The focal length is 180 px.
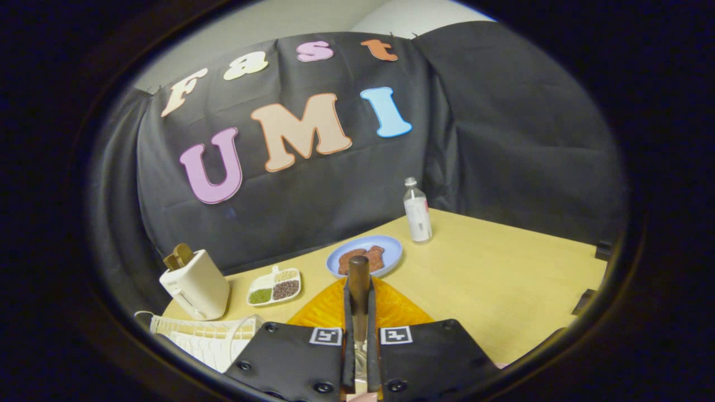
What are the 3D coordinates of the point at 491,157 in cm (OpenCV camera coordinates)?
(70.0, -31.6, 76.0)

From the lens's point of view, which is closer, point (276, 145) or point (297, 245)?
point (276, 145)

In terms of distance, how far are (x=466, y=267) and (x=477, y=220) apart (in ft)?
0.842

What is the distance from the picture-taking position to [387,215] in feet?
2.827

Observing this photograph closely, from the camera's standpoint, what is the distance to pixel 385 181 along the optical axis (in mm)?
838

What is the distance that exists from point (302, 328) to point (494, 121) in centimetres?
109.2

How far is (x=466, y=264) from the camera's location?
346mm

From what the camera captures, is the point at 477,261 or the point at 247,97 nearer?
the point at 477,261

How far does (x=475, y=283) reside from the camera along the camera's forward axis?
27.8cm

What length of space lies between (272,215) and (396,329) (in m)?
0.738

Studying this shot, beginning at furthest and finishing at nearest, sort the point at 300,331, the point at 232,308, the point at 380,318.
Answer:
the point at 232,308 → the point at 380,318 → the point at 300,331

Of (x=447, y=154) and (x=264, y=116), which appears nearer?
(x=264, y=116)

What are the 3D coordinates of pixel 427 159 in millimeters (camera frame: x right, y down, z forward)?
(353, -297, 899)

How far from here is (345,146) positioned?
75.9 centimetres

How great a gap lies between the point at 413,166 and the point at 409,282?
677 millimetres

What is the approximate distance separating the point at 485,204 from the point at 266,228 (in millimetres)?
1163

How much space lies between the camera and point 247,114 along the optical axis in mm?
558

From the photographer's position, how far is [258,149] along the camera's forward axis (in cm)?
62.1

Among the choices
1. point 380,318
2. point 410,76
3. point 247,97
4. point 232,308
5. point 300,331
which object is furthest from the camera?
point 410,76

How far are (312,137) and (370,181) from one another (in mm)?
341

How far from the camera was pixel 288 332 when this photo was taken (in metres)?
0.061

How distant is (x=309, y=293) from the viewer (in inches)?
15.40

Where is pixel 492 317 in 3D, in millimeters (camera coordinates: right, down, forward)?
(209, 201, 178)
